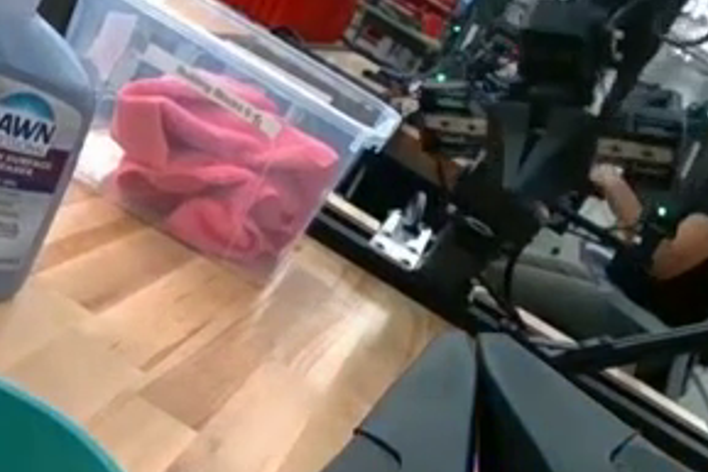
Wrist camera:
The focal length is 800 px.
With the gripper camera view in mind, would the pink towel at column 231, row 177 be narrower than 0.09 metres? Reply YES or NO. NO
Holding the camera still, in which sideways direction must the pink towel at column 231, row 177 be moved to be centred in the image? right
